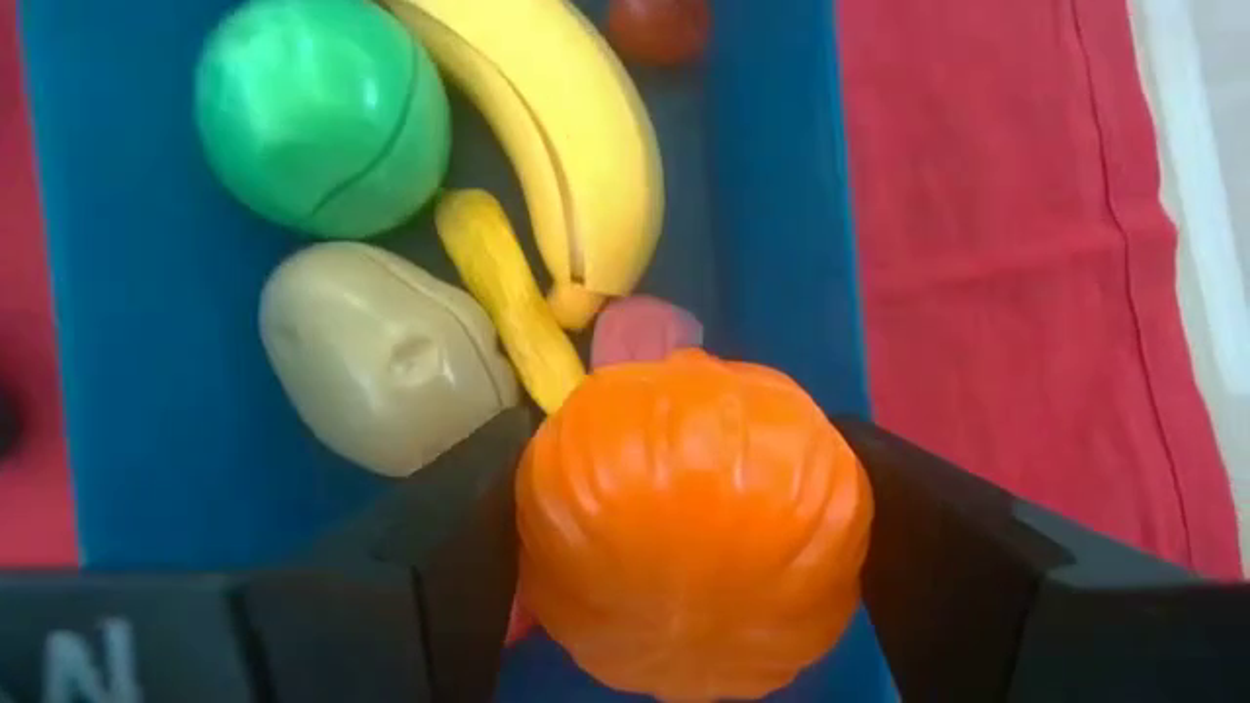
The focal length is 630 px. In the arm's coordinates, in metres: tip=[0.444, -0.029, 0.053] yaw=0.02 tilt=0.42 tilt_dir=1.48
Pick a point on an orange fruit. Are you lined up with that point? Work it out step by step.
Orange fruit: at (692, 518)
Where the gripper would land: (684, 455)
Error right in the image ≈ -0.003 m
Error up in the image ≈ -0.005 m
Image right, in the arm's axes = (cos(yaw), sin(yaw)) = (cos(0.02), sin(0.02)) = (1.000, 0.020)
Image up, in the arm's axes = (-sin(yaw), cos(yaw)) = (-0.020, 1.000)
Move = error right × image right + error up × image up = -0.003 × (1.000, 0.020) + (-0.005) × (-0.020, 1.000) = (-0.003, -0.005) m
Target = tip + move = (0.444, -0.029) + (-0.003, -0.005) = (0.441, -0.034) m
Distance to move = √((-0.003)² + (-0.005)²) = 0.006 m
Lined up (within 0.02 m)? 0.006 < 0.02, so yes
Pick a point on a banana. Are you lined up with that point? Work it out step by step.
Banana: at (567, 145)
Where the gripper would land: (684, 455)
Error right in the image ≈ -0.022 m
Error up in the image ≈ 0.063 m
Image right, in the arm's axes = (cos(yaw), sin(yaw)) = (cos(0.02), sin(0.02)) = (1.000, 0.020)
Image up, in the arm's axes = (-sin(yaw), cos(yaw)) = (-0.020, 1.000)
Move = error right × image right + error up × image up = -0.022 × (1.000, 0.020) + 0.063 × (-0.020, 1.000) = (-0.023, 0.063) m
Target = tip + move = (0.444, -0.029) + (-0.023, 0.063) = (0.421, 0.034) m
Distance to move = √((-0.023)² + 0.063²) = 0.067 m
Lined up (within 0.02 m)? 0.067 ≥ 0.02, so no
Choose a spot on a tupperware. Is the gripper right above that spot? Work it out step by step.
Tupperware: at (118, 422)
Where the gripper would land: (684, 455)
Error right in the image ≈ -0.091 m
Error up in the image ≈ 0.006 m
Image right, in the arm's axes = (cos(yaw), sin(yaw)) = (cos(0.02), sin(0.02)) = (1.000, 0.020)
Image up, in the arm's axes = (-sin(yaw), cos(yaw)) = (-0.020, 1.000)
Move = error right × image right + error up × image up = -0.091 × (1.000, 0.020) + 0.006 × (-0.020, 1.000) = (-0.091, 0.004) m
Target = tip + move = (0.444, -0.029) + (-0.091, 0.004) = (0.353, -0.025) m
Distance to move = √((-0.091)² + 0.004²) = 0.091 m
Lined up (within 0.02 m)? 0.091 ≥ 0.02, so no
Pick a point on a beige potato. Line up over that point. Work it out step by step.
Beige potato: at (381, 360)
Where the gripper would land: (684, 455)
Error right in the image ≈ -0.059 m
Error up in the image ≈ 0.017 m
Image right, in the arm's axes = (cos(yaw), sin(yaw)) = (cos(0.02), sin(0.02)) = (1.000, 0.020)
Image up, in the arm's axes = (-sin(yaw), cos(yaw)) = (-0.020, 1.000)
Move = error right × image right + error up × image up = -0.059 × (1.000, 0.020) + 0.017 × (-0.020, 1.000) = (-0.059, 0.016) m
Target = tip + move = (0.444, -0.029) + (-0.059, 0.016) = (0.385, -0.013) m
Distance to move = √((-0.059)² + 0.016²) = 0.061 m
Lined up to begin with (within 0.02 m)? 0.061 ≥ 0.02, so no
